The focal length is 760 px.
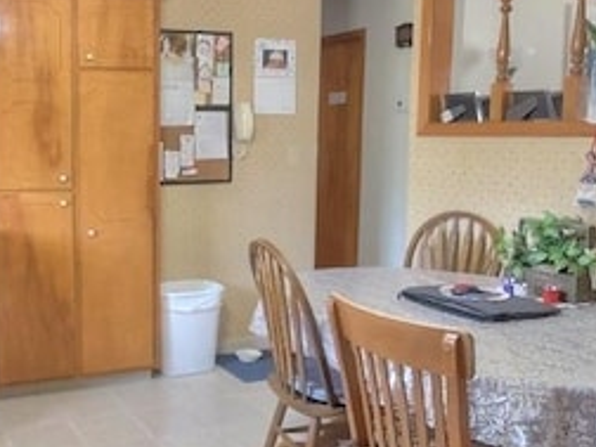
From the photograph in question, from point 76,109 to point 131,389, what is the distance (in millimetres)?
1421

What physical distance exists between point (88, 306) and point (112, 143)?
0.81 m

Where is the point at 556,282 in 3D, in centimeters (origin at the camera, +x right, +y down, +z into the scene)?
(79, 19, 266)

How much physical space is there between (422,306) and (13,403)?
2049 mm

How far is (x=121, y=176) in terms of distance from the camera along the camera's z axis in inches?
143

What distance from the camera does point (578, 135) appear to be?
10.0 ft

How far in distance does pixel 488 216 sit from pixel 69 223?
186cm

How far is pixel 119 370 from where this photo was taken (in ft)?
12.3

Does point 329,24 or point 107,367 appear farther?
point 329,24

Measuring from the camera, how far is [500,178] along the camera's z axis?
339 cm

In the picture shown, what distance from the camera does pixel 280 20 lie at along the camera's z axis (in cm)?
435

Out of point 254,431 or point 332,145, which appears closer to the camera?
point 254,431

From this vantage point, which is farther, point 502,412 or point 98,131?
point 98,131

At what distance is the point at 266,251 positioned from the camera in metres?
2.49

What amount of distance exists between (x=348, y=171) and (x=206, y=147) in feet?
6.06

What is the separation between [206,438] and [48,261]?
1.12 metres

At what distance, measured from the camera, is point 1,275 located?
3.37m

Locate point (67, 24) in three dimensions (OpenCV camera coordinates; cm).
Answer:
(-108, -93, 342)

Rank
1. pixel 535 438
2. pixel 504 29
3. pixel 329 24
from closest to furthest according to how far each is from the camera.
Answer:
pixel 535 438 → pixel 504 29 → pixel 329 24

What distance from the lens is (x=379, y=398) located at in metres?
2.00

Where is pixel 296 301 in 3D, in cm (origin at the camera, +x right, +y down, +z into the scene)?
(-2, 24, 241)

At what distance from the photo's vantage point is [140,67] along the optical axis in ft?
11.9

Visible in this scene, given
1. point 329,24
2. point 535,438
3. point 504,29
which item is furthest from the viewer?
point 329,24
